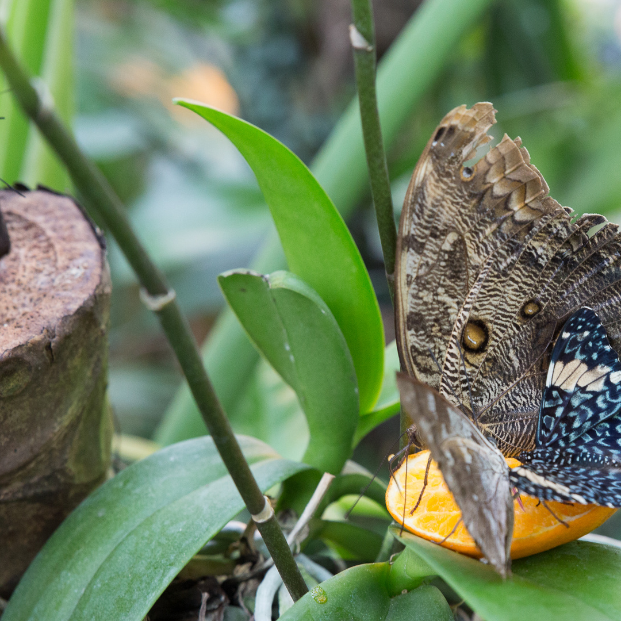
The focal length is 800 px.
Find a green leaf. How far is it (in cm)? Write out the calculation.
Location: (312, 241)
Opposite edges: (197, 102), (376, 401)
Span in the image = √((376 − 197)² + (401 − 102)²) = 348 px
Real span ≈ 10.3 cm
Distance = focal length × real span ÷ span in the image = 800 × 10.3 ÷ 348 = 23.7 cm
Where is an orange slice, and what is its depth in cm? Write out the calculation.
Location: (448, 514)
Opposite edges: (386, 497), (599, 525)
Span in the image = √((599 − 386)² + (525 − 497)²) = 215 px
Real span ≈ 5.6 cm
Distance = focal length × real span ÷ span in the image = 800 × 5.6 ÷ 215 = 20.8 cm
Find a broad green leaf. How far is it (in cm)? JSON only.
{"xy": [579, 585], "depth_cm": 20.2}
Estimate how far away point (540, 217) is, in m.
0.227
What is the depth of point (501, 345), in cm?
23.5
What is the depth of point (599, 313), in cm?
22.9
